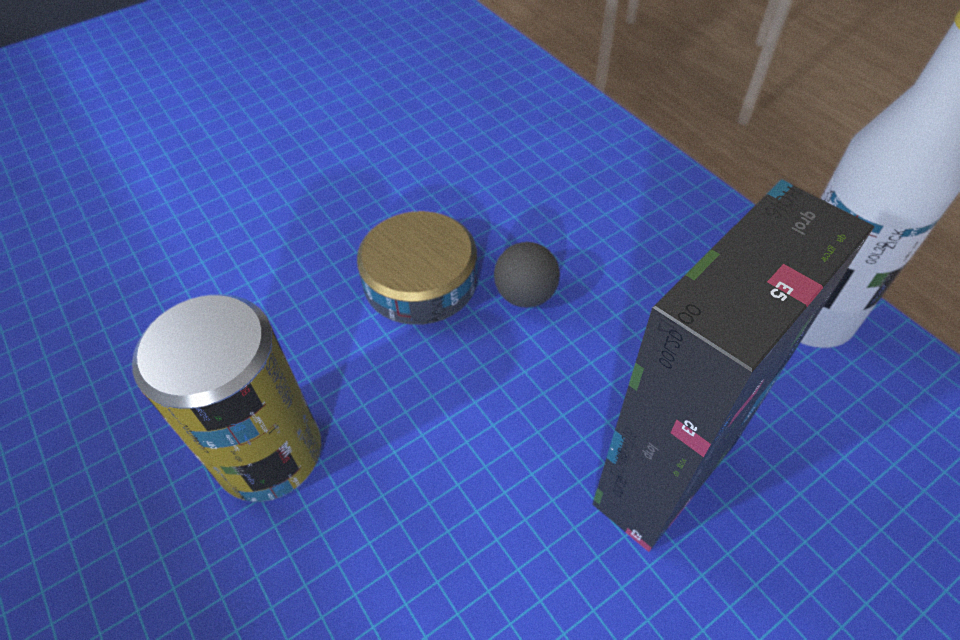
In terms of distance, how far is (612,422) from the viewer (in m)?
0.427

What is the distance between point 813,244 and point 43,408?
46.3cm

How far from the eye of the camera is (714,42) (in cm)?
194.8

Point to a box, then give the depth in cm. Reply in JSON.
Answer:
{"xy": [720, 353], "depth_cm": 23.0}

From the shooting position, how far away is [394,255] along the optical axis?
0.468 metres

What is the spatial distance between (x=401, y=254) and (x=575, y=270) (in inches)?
5.17

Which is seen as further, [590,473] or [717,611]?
[590,473]

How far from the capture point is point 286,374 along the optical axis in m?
0.348

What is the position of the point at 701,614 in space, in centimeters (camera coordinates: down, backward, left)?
(15.7, -35.8, -11.8)

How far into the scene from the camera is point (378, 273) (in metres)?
0.459

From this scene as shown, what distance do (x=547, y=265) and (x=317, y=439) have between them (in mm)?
186

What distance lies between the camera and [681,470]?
0.973ft

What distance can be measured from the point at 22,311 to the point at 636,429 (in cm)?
45.0

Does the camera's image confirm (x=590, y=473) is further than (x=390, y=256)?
No

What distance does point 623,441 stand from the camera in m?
0.319

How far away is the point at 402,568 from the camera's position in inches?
14.78

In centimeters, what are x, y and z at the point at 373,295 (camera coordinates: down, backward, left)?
(-1.7, -46.3, 7.3)

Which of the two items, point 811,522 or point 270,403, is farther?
point 811,522
